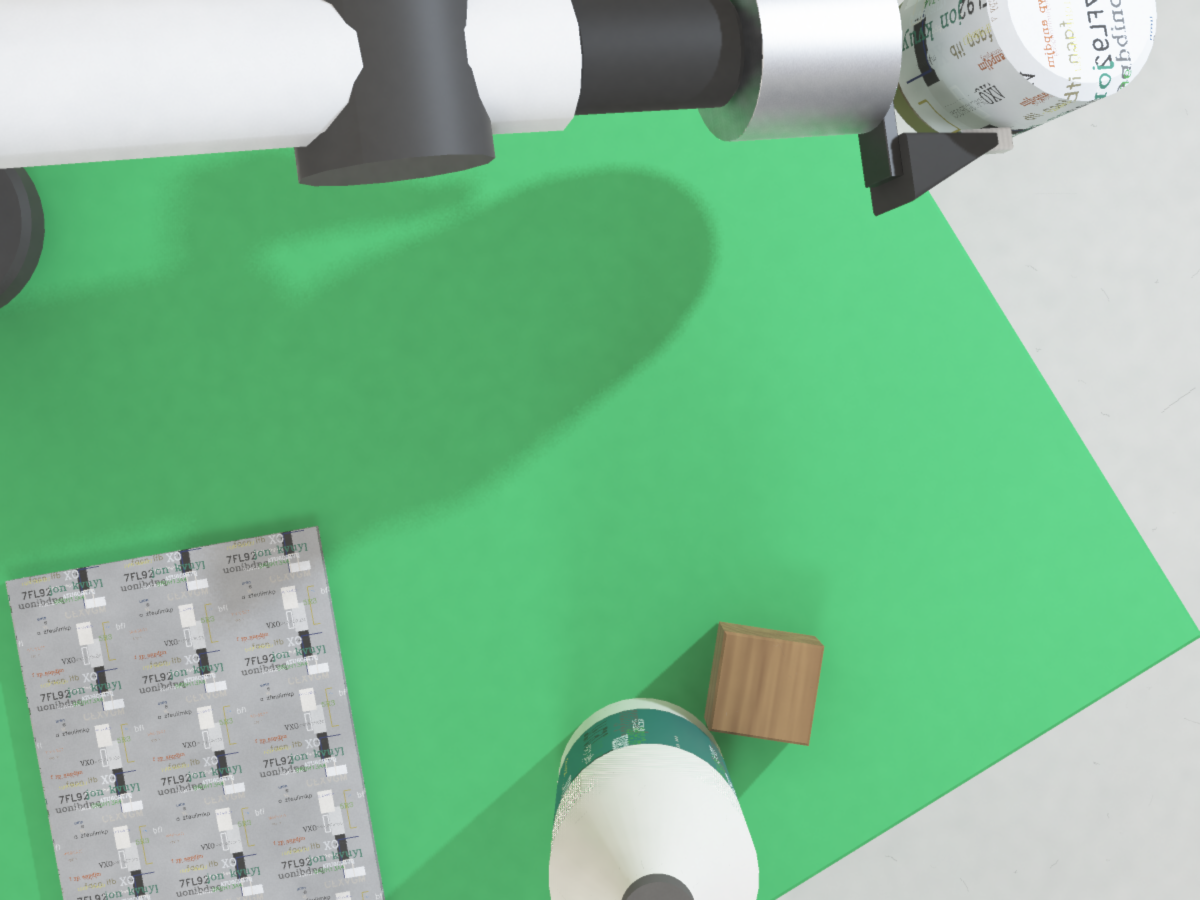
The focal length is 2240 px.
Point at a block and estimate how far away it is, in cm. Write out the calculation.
Location: (763, 683)
Edge pixels: (755, 737), (772, 630)
Size in the image = √((772 − 755)² + (737 − 630)²) = 108 px
Real size ≈ 5.4 cm
Depth = focal length × real size / size in the image = 2240 × 5.4 / 108 = 112.0 cm
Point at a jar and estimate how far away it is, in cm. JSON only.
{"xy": [1015, 59], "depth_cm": 89.3}
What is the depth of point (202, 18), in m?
0.79
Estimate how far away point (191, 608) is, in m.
1.16
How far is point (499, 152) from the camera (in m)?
1.16
